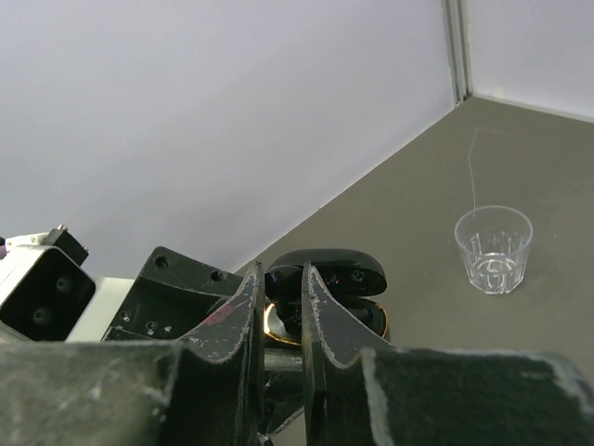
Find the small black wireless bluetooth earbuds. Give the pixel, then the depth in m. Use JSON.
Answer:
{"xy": [285, 283], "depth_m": 0.149}

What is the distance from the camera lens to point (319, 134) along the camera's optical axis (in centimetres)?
71.1

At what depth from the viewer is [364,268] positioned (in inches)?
5.83

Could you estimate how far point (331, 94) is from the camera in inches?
26.97

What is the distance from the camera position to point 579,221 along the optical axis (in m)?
0.493

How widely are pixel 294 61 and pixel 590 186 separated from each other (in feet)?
1.630

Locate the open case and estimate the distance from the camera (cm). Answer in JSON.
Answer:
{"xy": [345, 275], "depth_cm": 15.0}

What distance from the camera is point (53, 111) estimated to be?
19.35 inches

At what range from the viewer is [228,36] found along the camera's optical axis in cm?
55.6

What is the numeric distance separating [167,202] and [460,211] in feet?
1.608

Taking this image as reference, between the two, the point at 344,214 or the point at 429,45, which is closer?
the point at 344,214

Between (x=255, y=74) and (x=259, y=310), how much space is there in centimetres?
57.4

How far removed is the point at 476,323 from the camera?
17.83 inches

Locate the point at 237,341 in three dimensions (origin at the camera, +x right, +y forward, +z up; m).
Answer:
(-0.013, 0.077, -0.024)

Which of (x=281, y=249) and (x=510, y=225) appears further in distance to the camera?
(x=281, y=249)

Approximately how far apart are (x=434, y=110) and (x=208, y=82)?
1.717ft

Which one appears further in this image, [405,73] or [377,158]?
[377,158]

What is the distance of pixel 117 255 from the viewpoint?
2.059ft

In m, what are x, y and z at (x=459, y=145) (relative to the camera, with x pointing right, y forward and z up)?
(0.314, 0.697, 0.155)
